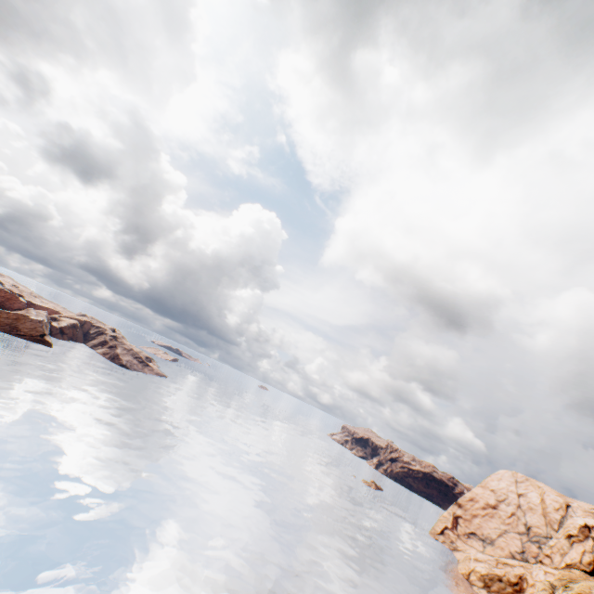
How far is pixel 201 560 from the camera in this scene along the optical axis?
3672 centimetres

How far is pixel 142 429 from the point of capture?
68375 mm

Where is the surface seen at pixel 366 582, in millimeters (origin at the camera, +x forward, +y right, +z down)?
(48562, 11306, 46666)

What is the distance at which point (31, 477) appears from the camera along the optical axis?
37281 mm

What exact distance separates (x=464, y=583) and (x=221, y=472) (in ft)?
195

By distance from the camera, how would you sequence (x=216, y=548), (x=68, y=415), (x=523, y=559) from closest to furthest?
(x=216, y=548) → (x=68, y=415) → (x=523, y=559)

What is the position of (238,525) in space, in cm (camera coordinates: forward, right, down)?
(4778, -933, 3681)

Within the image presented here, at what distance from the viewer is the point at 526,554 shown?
7956 cm

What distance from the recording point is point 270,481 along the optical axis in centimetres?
7306

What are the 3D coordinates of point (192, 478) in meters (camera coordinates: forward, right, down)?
(56.22, -19.76, 34.35)

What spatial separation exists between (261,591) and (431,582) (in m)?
44.0

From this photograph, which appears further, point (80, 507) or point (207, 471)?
point (207, 471)

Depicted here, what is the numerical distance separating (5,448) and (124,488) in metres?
16.5

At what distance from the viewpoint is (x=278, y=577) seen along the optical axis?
40.0m

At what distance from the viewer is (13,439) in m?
43.1

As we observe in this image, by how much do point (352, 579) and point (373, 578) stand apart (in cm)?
596

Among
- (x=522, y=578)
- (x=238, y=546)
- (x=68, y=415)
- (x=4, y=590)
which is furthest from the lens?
(x=522, y=578)

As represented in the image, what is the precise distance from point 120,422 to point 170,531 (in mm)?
35493

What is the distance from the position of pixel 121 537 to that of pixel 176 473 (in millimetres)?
21564

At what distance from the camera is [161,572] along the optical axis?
32.2 m

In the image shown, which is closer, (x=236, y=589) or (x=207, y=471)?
(x=236, y=589)

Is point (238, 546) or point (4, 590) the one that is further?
point (238, 546)

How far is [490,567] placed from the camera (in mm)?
68625
